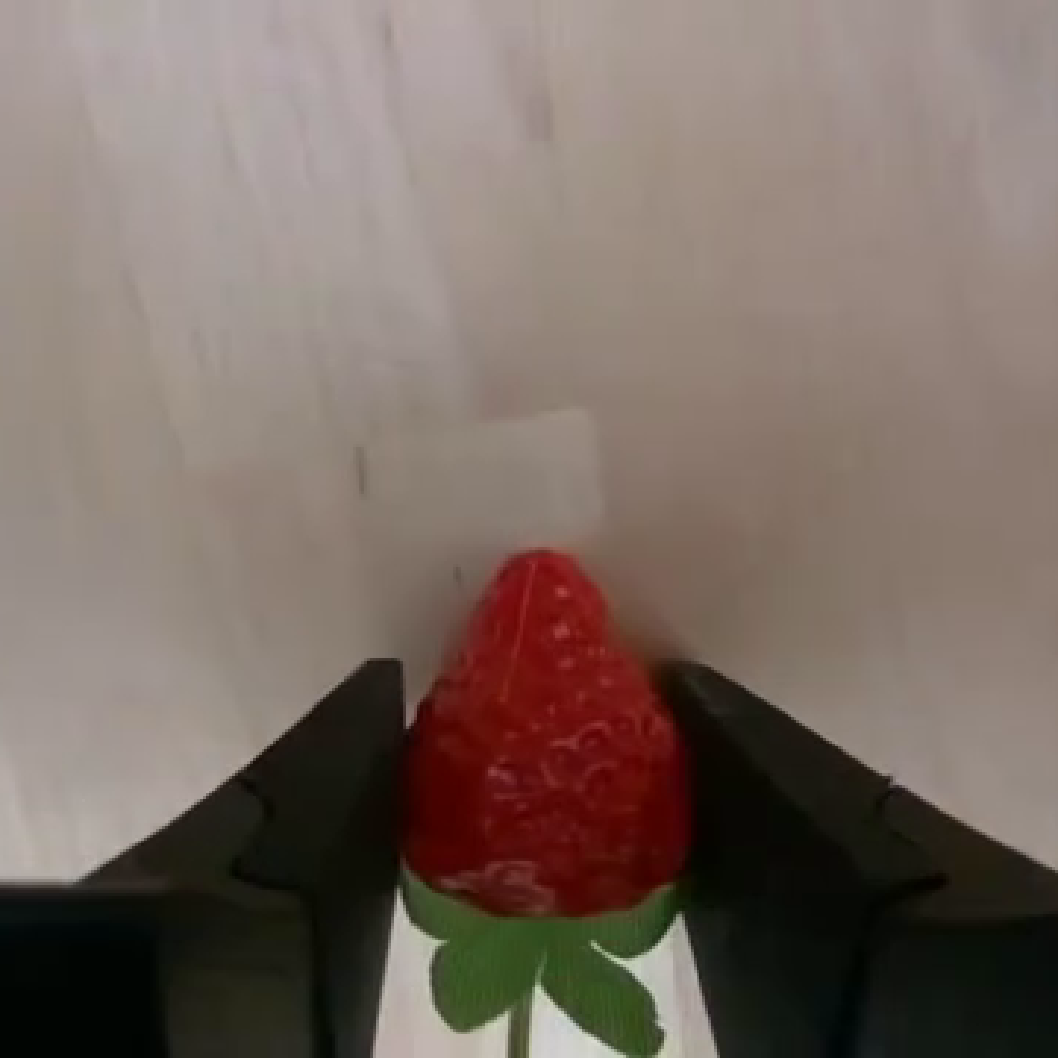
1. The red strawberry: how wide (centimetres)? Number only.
2.4
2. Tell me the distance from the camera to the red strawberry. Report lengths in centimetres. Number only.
8.3
